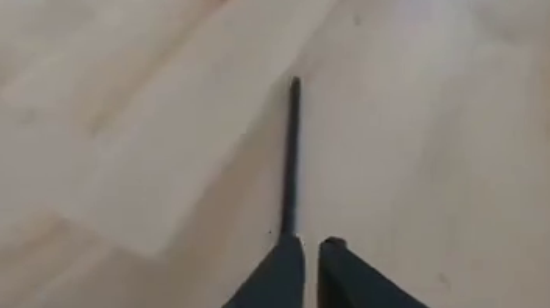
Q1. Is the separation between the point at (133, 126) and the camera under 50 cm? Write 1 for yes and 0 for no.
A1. 1

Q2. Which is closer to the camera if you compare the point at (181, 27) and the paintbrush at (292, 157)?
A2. the paintbrush at (292, 157)

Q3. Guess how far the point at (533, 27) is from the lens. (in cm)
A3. 25.3 cm

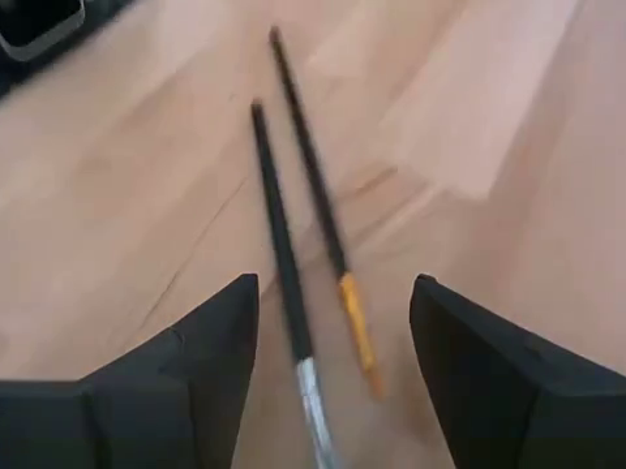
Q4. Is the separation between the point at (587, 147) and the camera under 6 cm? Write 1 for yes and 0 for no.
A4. 0

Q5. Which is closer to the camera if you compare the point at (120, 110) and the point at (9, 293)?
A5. the point at (9, 293)

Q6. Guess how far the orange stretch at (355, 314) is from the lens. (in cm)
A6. 12.0 cm

